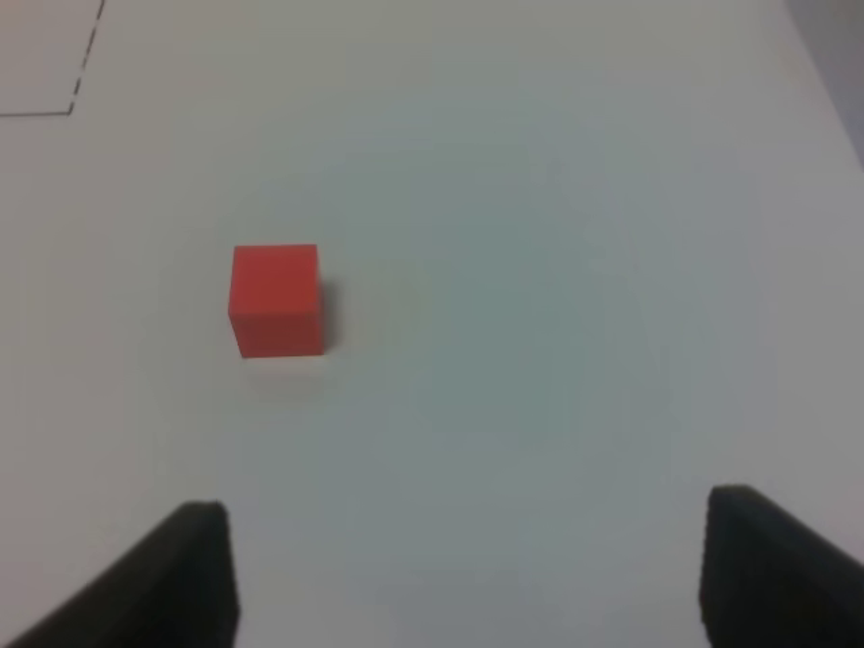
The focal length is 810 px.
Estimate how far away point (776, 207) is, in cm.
46.7
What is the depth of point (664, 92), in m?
0.53
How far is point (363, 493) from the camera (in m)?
0.36
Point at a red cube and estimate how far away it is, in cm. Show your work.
Location: (278, 300)
Opposite edges: (274, 246), (277, 357)
Size in pixels = √((277 − 274)² + (357 − 246)²) = 111 px
Physical size ≈ 5.5 cm
Distance from the camera = focal length × physical size / size in pixels = 810 × 5.5 / 111 = 40.1 cm
